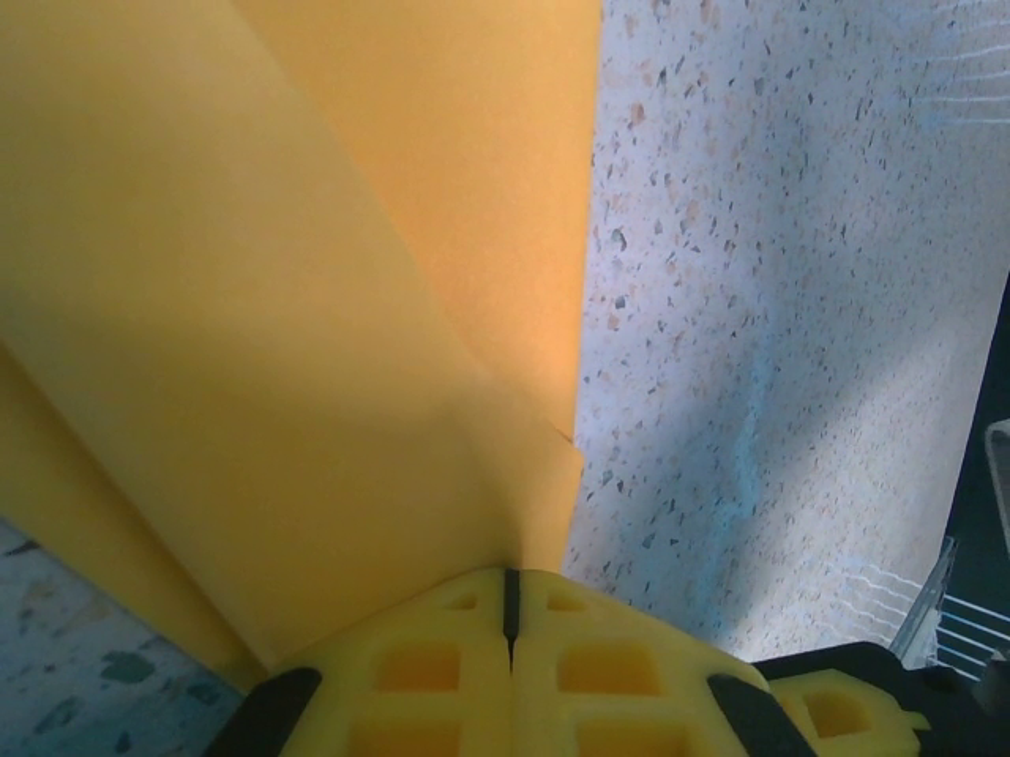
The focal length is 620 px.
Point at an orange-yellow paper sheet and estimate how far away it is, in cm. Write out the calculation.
Position in the image: (218, 308)
Opposite edges: (48, 454), (383, 209)
Size in pixels = sqrt((383 - 48)^2 + (454 - 209)^2) = 415 px
Physical size ≈ 3.8 cm
Distance = focal length * physical size / size in pixels = 620 * 3.8 / 415 = 5.7 cm
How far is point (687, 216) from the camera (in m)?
0.113
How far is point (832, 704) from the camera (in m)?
0.120
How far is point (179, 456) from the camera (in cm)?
5.6
